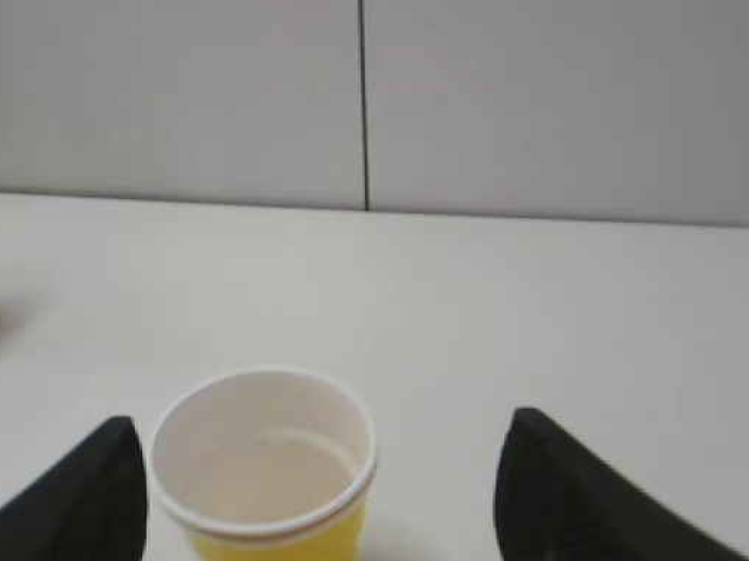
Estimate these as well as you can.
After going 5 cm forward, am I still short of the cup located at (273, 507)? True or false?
True.
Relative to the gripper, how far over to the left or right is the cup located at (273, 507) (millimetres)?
Left 17 mm.
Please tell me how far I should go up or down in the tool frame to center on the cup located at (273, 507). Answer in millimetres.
Down 94 mm.
